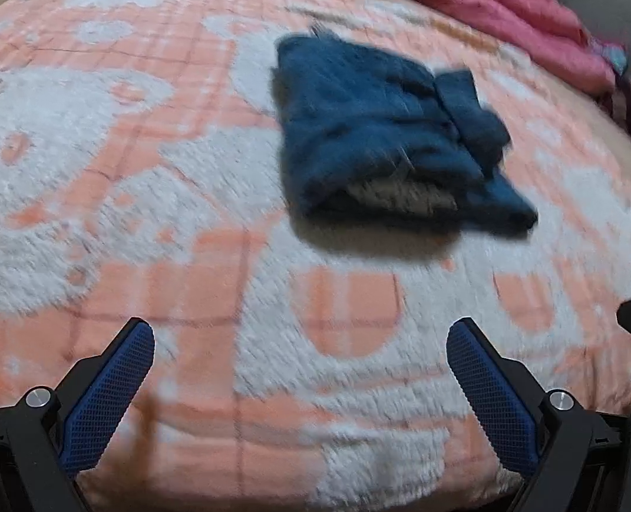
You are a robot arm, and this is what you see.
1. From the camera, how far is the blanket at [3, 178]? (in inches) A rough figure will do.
6 in
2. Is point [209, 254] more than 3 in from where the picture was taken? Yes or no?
yes
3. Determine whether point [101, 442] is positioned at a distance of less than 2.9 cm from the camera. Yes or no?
no
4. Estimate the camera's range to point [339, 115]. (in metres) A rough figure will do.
0.19 m
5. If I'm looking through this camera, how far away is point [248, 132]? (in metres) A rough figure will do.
0.23 m
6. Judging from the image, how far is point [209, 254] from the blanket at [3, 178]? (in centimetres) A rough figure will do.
13 cm
